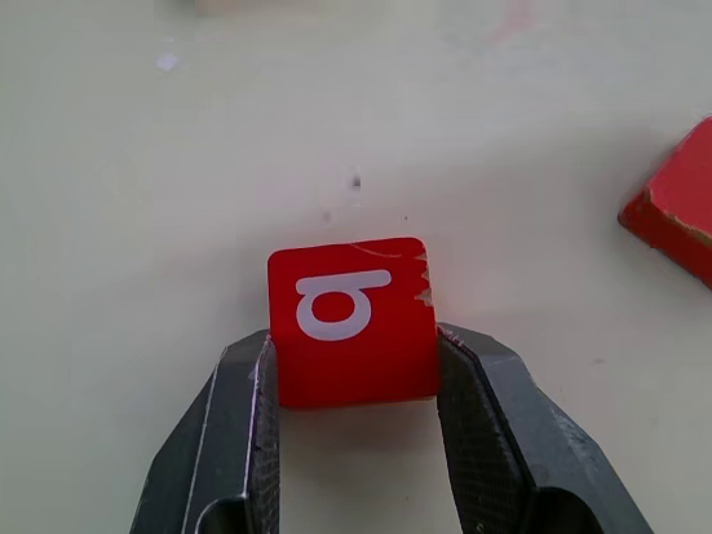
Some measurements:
> camera to the red letter block seen at (352, 310) distance pls
Give it in m.
Approx. 0.096 meters
> Could you tell me the width of the red letter block seen at (352, 310)? Give it in m.
Approx. 0.030 meters
